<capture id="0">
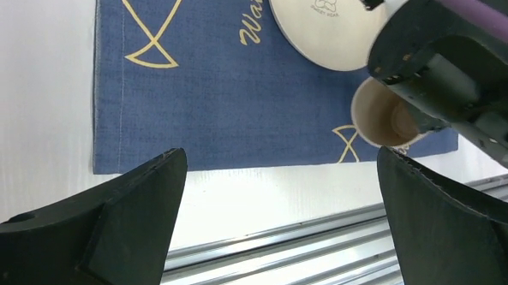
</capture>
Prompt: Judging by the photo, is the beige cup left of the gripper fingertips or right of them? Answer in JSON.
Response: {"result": "right"}

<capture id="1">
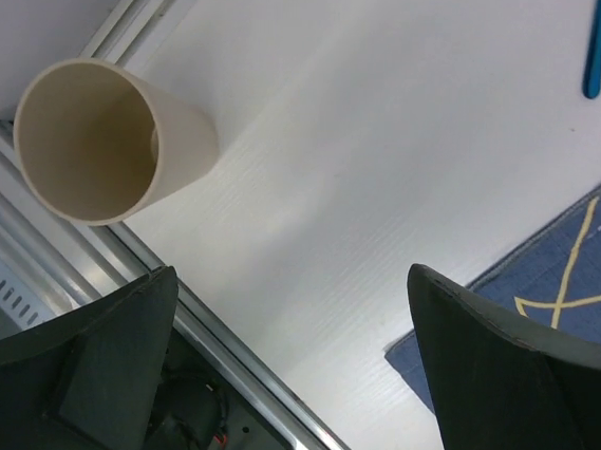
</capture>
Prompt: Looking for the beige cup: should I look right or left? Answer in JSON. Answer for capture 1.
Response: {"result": "left"}

